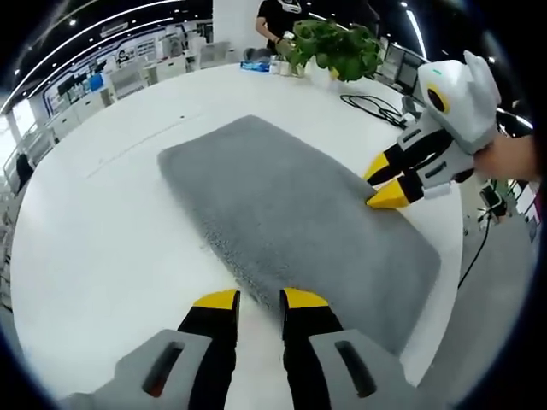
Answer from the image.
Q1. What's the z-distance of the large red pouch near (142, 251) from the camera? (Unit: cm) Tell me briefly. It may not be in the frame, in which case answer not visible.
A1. not visible

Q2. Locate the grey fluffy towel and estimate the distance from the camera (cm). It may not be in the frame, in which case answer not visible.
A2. (291, 205), 16.9cm

